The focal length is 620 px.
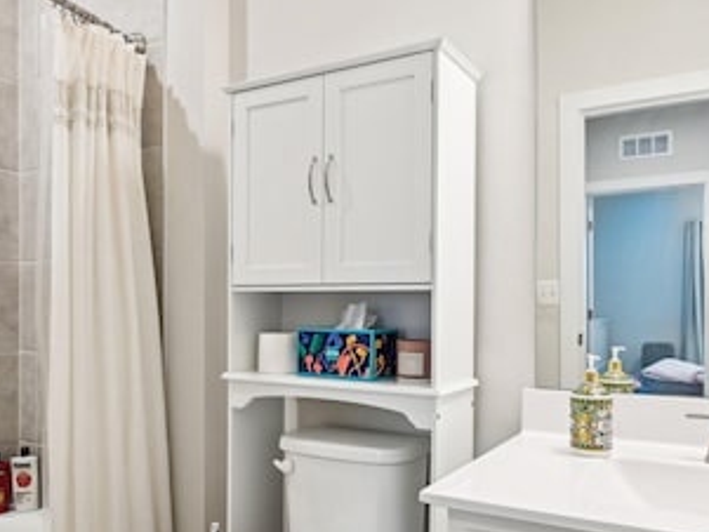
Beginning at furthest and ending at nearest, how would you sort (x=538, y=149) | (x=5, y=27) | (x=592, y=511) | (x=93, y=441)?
(x=5, y=27) → (x=93, y=441) → (x=538, y=149) → (x=592, y=511)

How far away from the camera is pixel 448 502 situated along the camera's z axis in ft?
3.19

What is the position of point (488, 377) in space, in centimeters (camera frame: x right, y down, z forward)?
(36, 30, 160)

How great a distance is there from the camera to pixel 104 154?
6.44 ft

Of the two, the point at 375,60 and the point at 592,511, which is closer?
the point at 592,511

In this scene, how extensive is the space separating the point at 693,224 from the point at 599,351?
13.9 inches

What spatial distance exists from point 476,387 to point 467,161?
586 millimetres

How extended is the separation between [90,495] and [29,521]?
0.53 m

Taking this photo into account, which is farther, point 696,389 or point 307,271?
point 307,271

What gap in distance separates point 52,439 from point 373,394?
0.97m

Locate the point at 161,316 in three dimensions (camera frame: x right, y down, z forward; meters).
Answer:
(-0.64, 0.18, 2.12)

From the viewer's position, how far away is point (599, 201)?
145 cm

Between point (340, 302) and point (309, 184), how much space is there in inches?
15.6

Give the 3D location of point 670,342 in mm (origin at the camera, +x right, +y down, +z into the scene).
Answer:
(713, 175, 1336)

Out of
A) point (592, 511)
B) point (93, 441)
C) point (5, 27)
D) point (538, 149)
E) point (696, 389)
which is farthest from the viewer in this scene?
point (5, 27)

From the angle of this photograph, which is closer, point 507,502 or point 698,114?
point 507,502

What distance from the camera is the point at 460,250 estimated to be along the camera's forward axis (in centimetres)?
153

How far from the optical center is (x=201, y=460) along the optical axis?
198cm

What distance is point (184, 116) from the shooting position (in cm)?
212

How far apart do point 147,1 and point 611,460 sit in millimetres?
2049

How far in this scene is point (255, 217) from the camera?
1761mm

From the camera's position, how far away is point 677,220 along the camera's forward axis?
1354mm

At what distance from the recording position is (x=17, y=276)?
2.45 meters
